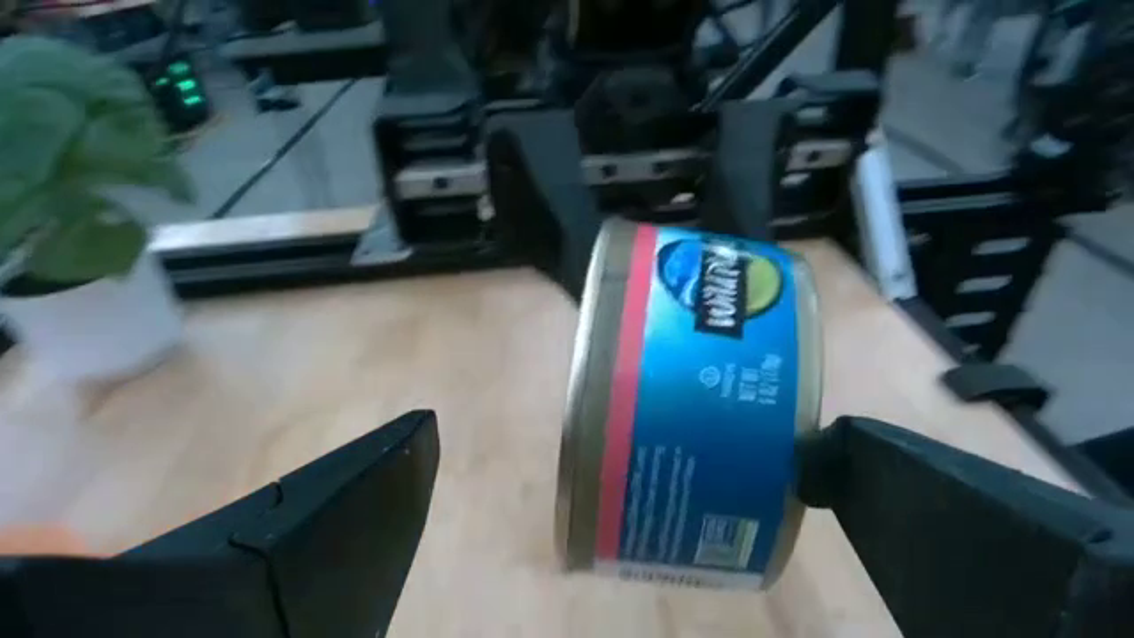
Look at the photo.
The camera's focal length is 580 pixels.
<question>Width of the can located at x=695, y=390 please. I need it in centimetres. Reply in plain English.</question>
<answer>A grasp on the can located at x=695, y=390 requires a jaw opening of about 4.4 centimeters.</answer>
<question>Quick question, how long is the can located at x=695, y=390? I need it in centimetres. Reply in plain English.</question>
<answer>The physical length of the can located at x=695, y=390 comes to roughly 6.8 centimeters.</answer>
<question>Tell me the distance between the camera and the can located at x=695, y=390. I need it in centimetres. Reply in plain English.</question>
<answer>From the lens, the can located at x=695, y=390 is about 9.9 centimeters away.</answer>
